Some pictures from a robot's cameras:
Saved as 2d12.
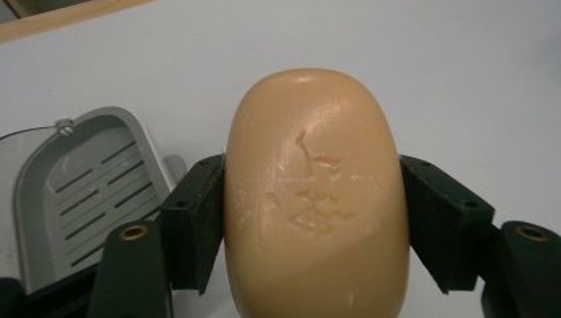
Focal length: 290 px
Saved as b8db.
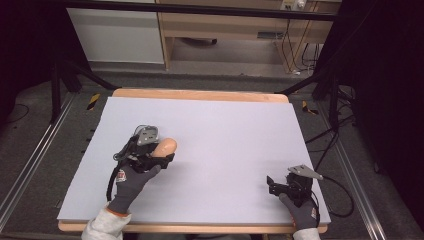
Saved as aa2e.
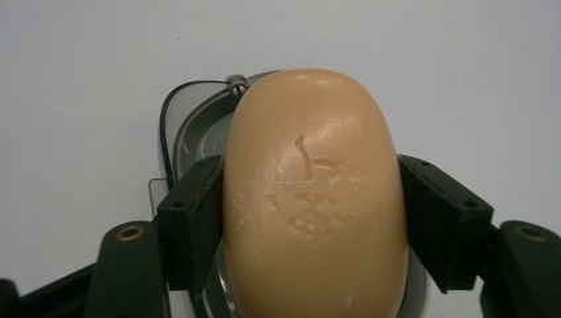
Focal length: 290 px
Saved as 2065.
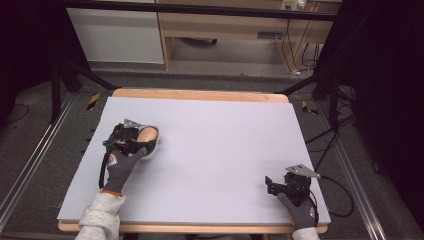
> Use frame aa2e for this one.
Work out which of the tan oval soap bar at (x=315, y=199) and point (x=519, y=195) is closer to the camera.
tan oval soap bar at (x=315, y=199)
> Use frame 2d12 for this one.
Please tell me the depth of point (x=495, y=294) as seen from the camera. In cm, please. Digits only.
6.3
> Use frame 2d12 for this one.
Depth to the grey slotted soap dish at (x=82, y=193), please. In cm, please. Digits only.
17.0
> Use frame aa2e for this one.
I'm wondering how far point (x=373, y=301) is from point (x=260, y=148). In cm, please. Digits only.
5.0
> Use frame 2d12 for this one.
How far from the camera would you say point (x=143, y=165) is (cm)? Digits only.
16.5
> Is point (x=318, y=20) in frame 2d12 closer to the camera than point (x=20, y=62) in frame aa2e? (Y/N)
N
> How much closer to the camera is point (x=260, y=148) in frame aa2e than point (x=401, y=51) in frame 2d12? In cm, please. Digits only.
21.3
